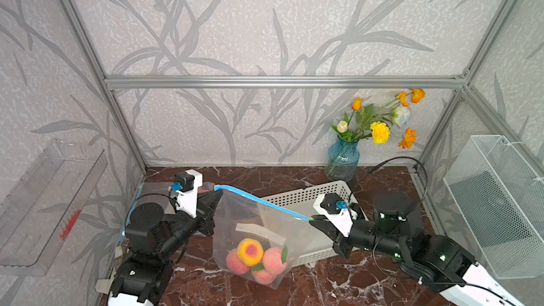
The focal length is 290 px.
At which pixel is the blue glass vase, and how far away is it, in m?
(343, 157), 1.109 m
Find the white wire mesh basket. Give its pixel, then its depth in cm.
(530, 236), 61.0 cm
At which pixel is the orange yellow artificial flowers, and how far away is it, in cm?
(374, 123), 95.0 cm
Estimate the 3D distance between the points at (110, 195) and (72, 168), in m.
0.21
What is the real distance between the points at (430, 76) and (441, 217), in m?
0.53
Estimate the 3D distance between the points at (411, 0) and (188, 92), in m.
0.73
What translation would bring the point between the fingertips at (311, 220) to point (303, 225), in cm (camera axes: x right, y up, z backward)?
-1.7, -1.1, -0.4
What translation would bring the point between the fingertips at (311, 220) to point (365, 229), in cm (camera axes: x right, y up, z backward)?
8.7, -0.5, 10.2
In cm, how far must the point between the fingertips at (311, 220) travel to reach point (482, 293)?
32.3
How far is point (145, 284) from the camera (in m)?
0.49
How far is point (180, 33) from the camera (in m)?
0.86
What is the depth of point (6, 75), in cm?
63.0
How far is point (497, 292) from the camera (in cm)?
42.9
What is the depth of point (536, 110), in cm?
74.0
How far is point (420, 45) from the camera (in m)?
0.90
